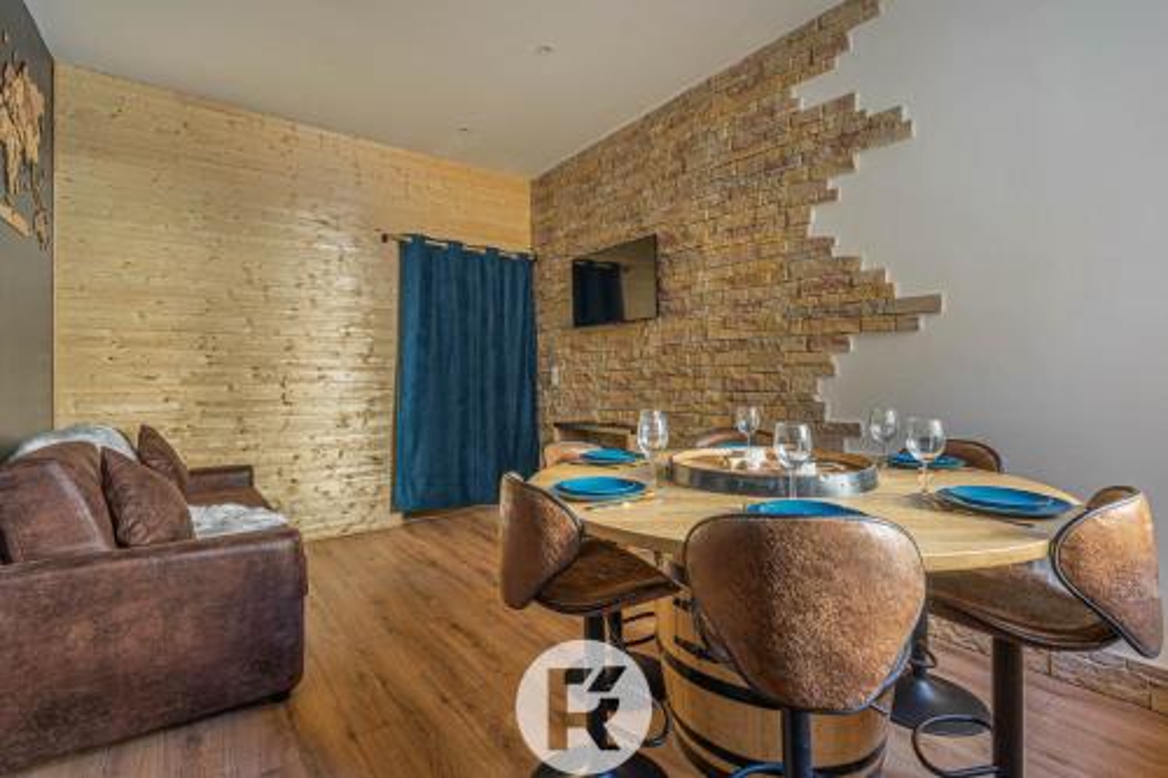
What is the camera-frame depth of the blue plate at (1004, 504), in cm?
132.2
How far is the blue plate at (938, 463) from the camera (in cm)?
193.0
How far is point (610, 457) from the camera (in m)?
2.141
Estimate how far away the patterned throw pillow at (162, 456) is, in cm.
295.7
